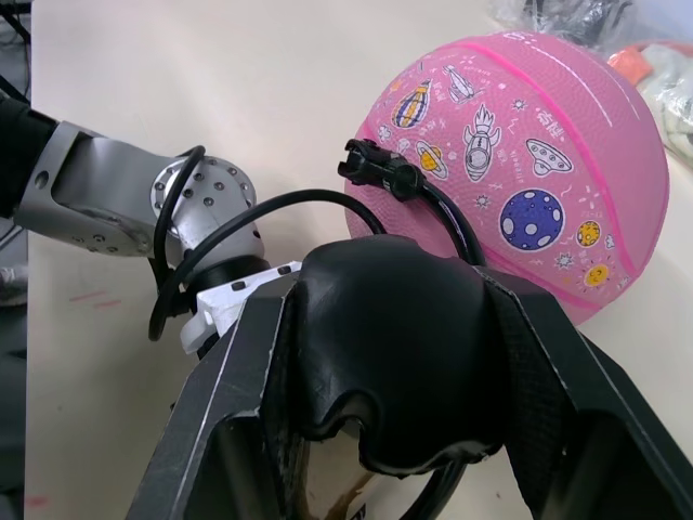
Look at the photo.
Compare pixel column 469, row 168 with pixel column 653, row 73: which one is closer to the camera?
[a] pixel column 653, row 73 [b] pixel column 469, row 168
b

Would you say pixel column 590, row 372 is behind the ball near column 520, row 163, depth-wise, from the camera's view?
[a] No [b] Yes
a

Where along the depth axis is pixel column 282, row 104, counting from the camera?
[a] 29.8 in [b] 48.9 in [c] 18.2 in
c

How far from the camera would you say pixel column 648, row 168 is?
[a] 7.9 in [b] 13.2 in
a

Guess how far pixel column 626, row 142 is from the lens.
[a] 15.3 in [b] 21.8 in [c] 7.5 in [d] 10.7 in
c

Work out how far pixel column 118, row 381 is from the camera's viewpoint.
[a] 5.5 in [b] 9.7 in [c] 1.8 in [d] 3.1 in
b

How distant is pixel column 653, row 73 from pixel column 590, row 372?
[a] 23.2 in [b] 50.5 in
a

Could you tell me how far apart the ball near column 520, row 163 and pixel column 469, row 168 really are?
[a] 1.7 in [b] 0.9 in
b

